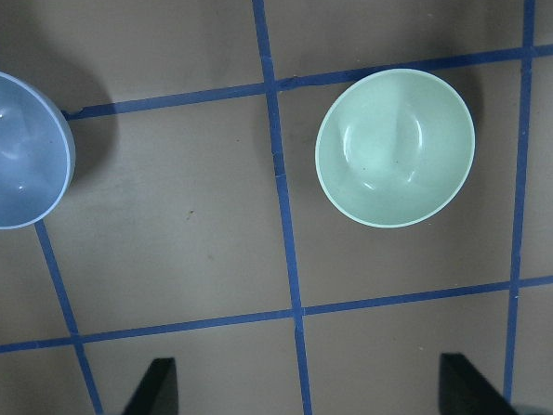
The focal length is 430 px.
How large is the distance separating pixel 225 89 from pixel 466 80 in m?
0.23

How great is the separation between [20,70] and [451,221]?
441 millimetres

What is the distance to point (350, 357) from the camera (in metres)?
0.50

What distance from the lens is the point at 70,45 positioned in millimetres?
383

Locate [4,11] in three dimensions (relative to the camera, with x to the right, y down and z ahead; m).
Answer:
(-0.238, -0.172, 0.373)

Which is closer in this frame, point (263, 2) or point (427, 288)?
point (263, 2)

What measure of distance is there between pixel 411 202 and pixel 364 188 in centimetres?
4.6

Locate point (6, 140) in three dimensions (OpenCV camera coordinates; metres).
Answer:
(-0.254, -0.063, 0.404)

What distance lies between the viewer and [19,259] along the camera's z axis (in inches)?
17.55

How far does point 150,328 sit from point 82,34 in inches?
11.98

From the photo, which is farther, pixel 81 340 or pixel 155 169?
pixel 81 340

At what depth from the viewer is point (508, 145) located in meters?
0.42

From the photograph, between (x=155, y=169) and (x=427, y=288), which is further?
(x=427, y=288)

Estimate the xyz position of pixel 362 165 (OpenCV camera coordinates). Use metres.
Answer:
(0.085, -0.041, 0.421)

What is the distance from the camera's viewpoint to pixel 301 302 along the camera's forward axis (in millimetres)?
471

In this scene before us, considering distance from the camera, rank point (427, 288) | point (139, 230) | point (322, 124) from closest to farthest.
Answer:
point (322, 124)
point (139, 230)
point (427, 288)

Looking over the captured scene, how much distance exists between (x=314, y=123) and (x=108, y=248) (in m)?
0.25

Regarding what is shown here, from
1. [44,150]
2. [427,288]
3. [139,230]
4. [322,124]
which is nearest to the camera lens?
[322,124]

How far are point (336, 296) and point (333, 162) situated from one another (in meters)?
0.16

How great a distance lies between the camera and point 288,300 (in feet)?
1.54

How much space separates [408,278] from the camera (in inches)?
18.36

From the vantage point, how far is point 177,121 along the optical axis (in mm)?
406

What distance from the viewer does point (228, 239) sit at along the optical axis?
1.460 feet
